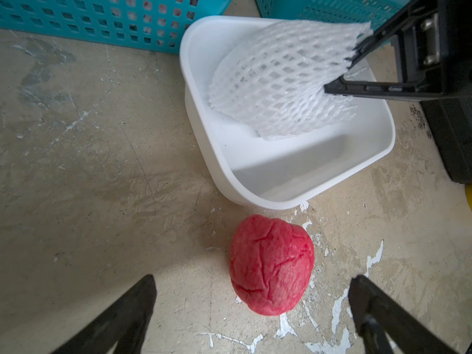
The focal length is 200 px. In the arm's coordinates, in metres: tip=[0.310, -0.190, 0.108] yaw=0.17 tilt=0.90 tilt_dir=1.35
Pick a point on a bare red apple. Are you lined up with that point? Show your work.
Bare red apple: at (271, 264)
Spot straight below the gripper: (207, 270)
Offset right in the image ≈ 0.030 m
Offset up in the image ≈ 0.006 m
Image right, in the arm's axes = (cos(yaw), sin(yaw)) = (cos(0.17), sin(0.17)) = (0.986, 0.169)
Image up, in the arm's axes = (-sin(yaw), cos(yaw)) = (-0.169, 0.986)
Move = offset right × image right + offset up × image up = 0.030 × (0.986, 0.169) + 0.006 × (-0.169, 0.986) = (0.029, 0.011) m
New position = tip + move = (0.310, -0.190) + (0.029, 0.011) = (0.339, -0.179) m
Distance to move = √(0.029² + 0.011²) = 0.031 m
Lined up (within 0.02 m)? 0.031 ≥ 0.02, so no
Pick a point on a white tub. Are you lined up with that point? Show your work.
White tub: at (278, 171)
Spot straight below the gripper: (207, 270)
Offset right in the image ≈ 0.075 m
Offset up in the image ≈ 0.098 m
Image right, in the arm's axes = (cos(yaw), sin(yaw)) = (cos(0.17), sin(0.17)) = (0.986, 0.169)
Image up, in the arm's axes = (-sin(yaw), cos(yaw)) = (-0.169, 0.986)
Move = offset right × image right + offset up × image up = 0.075 × (0.986, 0.169) + 0.098 × (-0.169, 0.986) = (0.057, 0.109) m
New position = tip + move = (0.310, -0.190) + (0.057, 0.109) = (0.367, -0.081) m
Distance to move = √(0.057² + 0.109²) = 0.123 m
Lined up (within 0.02 m)? 0.123 ≥ 0.02, so no
